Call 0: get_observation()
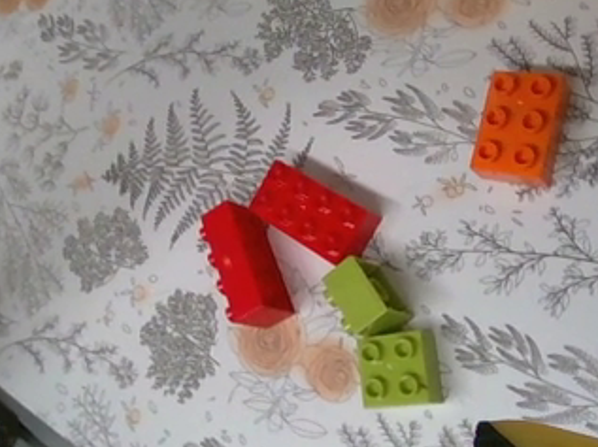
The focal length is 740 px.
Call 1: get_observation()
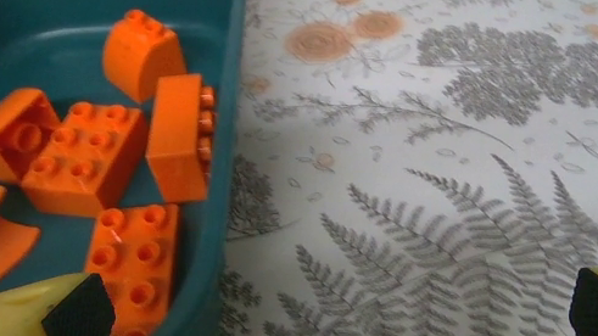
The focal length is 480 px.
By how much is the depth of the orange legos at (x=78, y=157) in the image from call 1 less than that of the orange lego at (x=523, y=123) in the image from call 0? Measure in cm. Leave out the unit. 12.4
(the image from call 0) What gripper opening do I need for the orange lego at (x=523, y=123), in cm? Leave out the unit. 3.4
